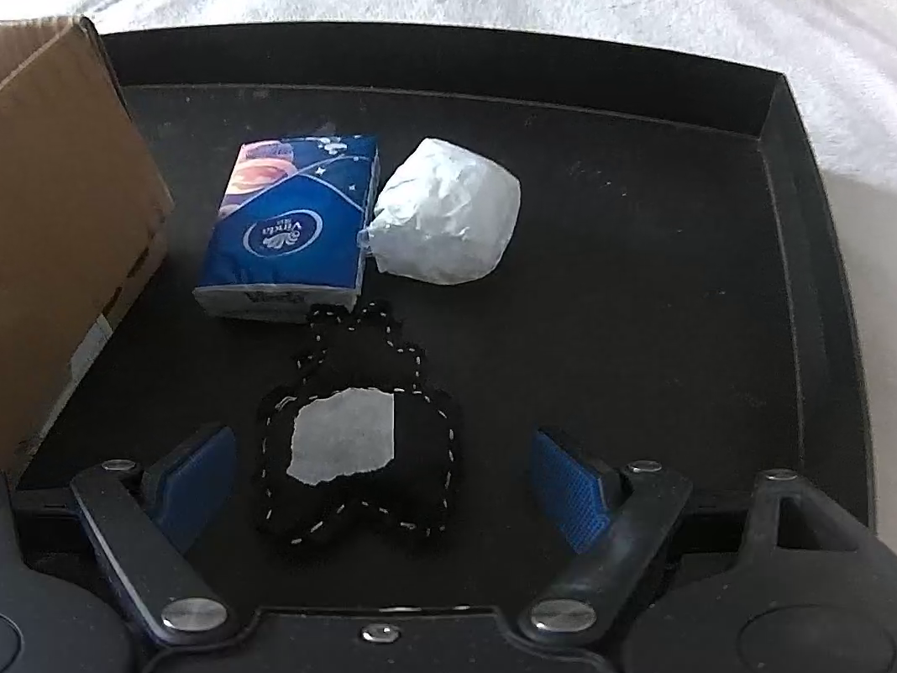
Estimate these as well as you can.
Which horizontal direction in the camera image points from the blue tissue pack toward the white wad: left or right?
(A) left (B) right
Answer: B
Counting the white wad and the blue tissue pack, how many lie further right in the image than the blue tissue pack: one or none?
(A) none (B) one
Answer: B
Which border of the frame, right or left, lies nearest the black tray at pixel (808, 268)?
(A) right (B) left
Answer: A
